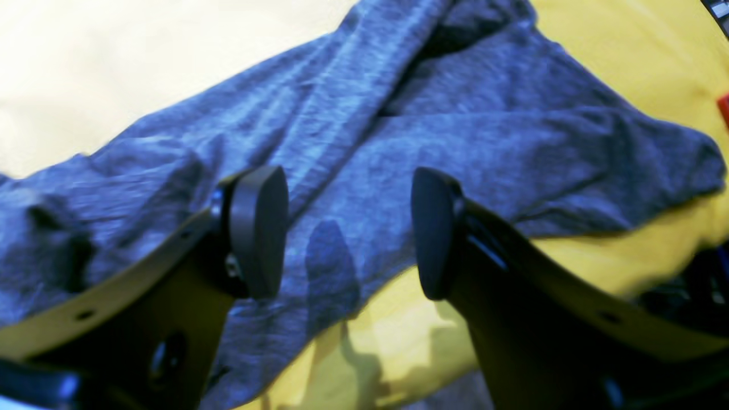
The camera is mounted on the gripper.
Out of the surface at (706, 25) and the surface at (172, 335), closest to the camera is the surface at (172, 335).
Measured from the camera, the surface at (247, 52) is 20.9 cm away.
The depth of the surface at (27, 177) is 18.7 cm.
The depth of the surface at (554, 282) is 6.0 cm.
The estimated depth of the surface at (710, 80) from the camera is 17.3 cm.
